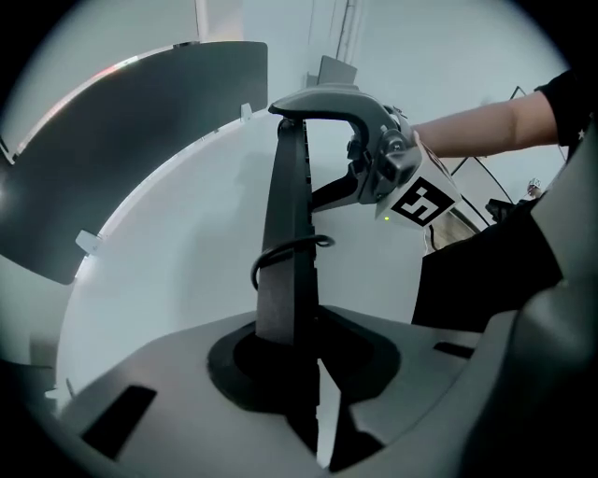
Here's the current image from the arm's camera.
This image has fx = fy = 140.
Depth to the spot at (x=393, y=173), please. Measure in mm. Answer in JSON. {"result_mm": 105}
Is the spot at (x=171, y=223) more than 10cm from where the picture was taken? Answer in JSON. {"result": true}
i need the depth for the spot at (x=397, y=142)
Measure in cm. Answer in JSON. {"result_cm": 9.5}
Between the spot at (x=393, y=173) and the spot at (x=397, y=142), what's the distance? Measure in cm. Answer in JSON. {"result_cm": 2.9}
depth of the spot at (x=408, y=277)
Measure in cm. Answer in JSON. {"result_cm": 18.1}
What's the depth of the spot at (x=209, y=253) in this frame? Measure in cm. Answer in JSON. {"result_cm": 17.0}
